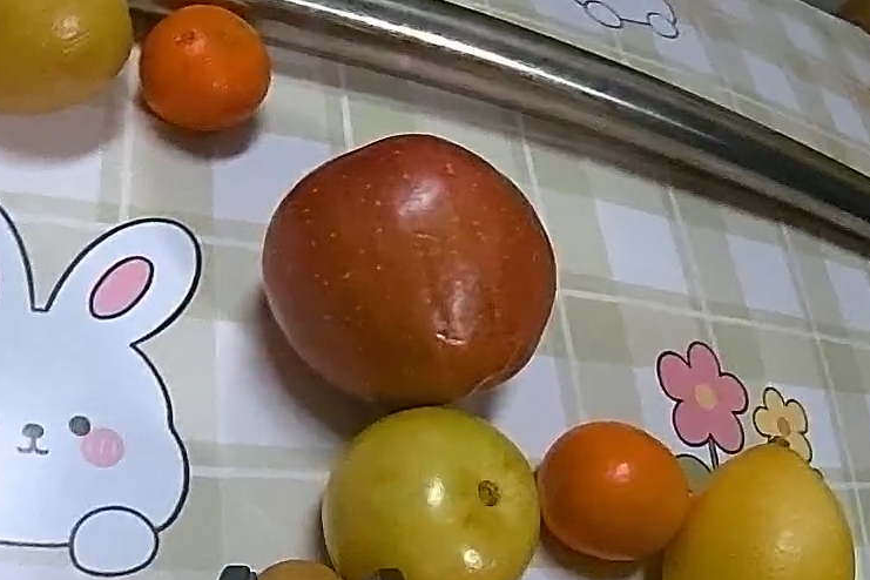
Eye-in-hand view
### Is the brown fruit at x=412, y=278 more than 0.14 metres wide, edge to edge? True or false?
false

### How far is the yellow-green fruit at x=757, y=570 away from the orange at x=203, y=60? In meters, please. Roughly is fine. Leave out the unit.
0.19

